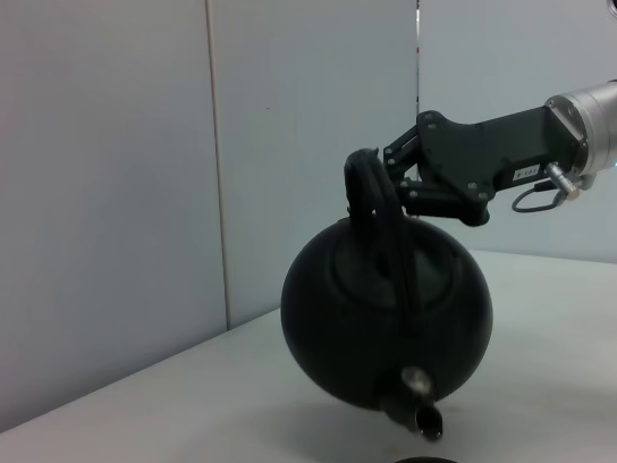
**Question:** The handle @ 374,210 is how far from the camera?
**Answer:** approximately 36.3 centimeters

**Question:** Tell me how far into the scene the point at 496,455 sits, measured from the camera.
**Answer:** approximately 41.7 centimeters

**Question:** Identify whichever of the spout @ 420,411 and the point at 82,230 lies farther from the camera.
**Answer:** the point at 82,230

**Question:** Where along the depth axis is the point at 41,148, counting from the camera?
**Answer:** approximately 49.1 centimeters

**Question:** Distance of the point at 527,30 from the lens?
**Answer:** approximately 85.3 centimeters

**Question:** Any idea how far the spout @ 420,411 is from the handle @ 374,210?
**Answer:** approximately 10.4 centimeters

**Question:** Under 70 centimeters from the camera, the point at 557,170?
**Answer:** yes

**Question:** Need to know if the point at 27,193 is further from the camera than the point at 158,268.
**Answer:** no

